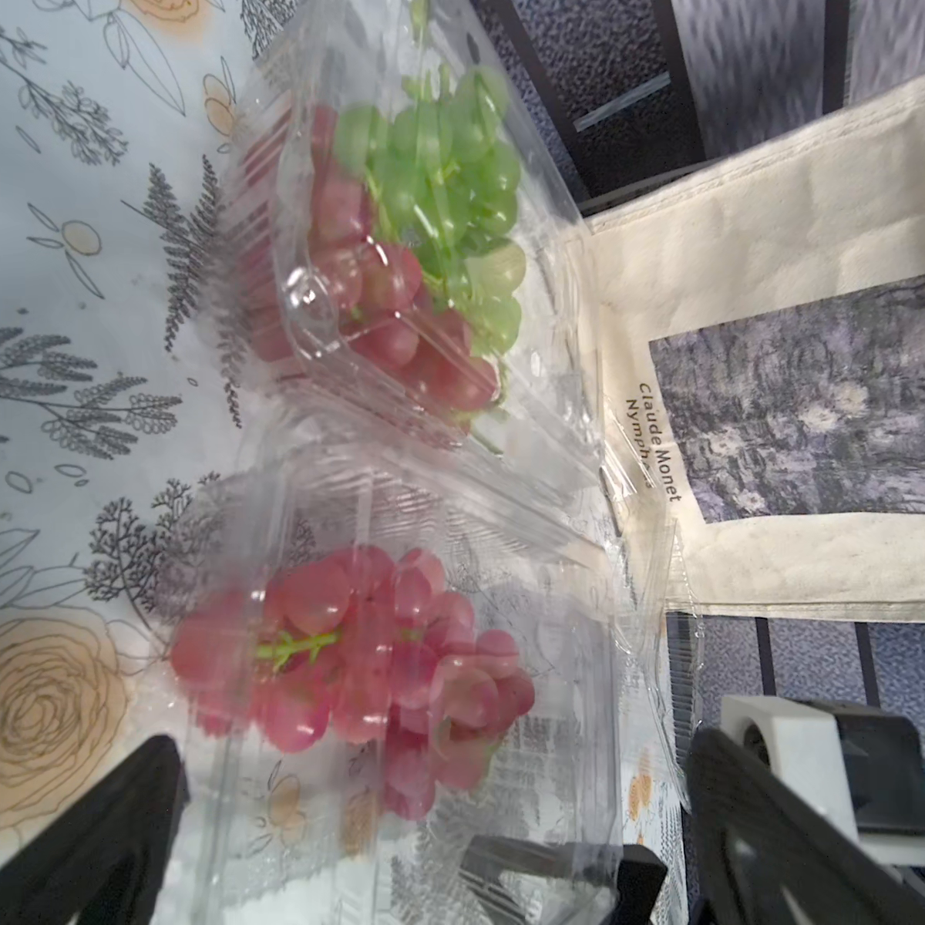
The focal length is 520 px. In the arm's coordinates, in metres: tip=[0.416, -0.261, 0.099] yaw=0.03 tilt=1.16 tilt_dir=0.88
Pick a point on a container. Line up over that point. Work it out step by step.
Container: pixel (320, 830)
Going straight down, the gripper lands at: (184, 715)
Gap right in the picture: about 0.053 m
Gap up in the picture: about -0.039 m
Picture right, in the arm's axes = (cos(yaw), sin(yaw)) = (cos(0.03), sin(0.03)) = (1.000, 0.030)
Picture up, in the arm's axes = (-sin(yaw), cos(yaw)) = (-0.030, 1.000)
Move = gap right * picture right + gap up * picture up = 0.053 * (1.000, 0.030) + (-0.039) * (-0.030, 1.000) = (0.054, -0.037) m
Target = tip + move = (0.416, -0.261) + (0.054, -0.037) = (0.470, -0.298) m
Distance to move = sqrt(0.054^2 + (-0.037)^2) = 0.065 m
Already lined up (within 0.02 m)? 0.065 >= 0.02, so no
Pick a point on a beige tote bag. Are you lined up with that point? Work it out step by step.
Beige tote bag: pixel (854, 344)
Going straight down, the gripper lands at: (184, 715)
Gap right in the picture: about 0.293 m
Gap up in the picture: about 0.173 m
Picture right, in the arm's axes = (cos(yaw), sin(yaw)) = (cos(0.03), sin(0.03)) = (1.000, 0.030)
Picture up, in the arm's axes = (-sin(yaw), cos(yaw)) = (-0.030, 1.000)
Move = gap right * picture right + gap up * picture up = 0.293 * (1.000, 0.030) + 0.173 * (-0.030, 1.000) = (0.288, 0.182) m
Target = tip + move = (0.416, -0.261) + (0.288, 0.182) = (0.704, -0.079) m
Distance to move = sqrt(0.288^2 + 0.182^2) = 0.341 m
Lined up (within 0.02 m)? 0.341 >= 0.02, so no
